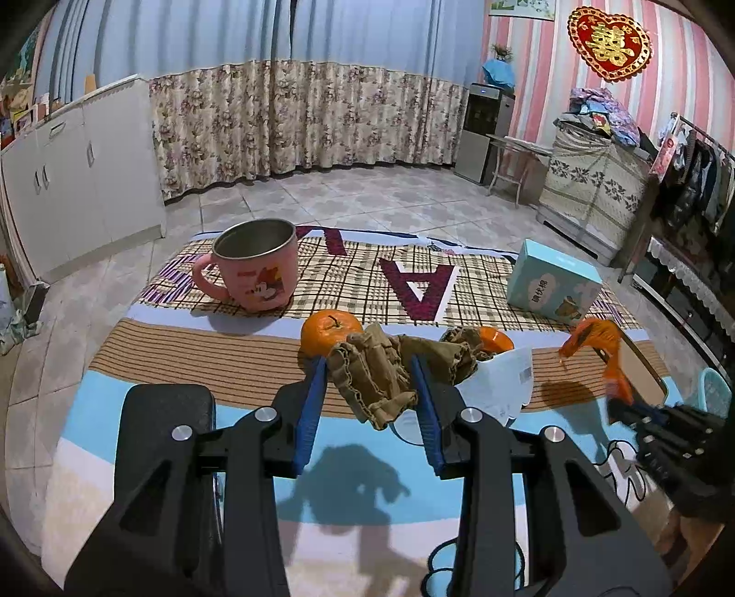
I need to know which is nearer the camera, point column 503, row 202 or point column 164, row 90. Going with point column 164, row 90.
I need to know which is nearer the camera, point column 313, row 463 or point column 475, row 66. Going with point column 313, row 463.
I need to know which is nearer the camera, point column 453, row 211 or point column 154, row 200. Going with point column 154, row 200.
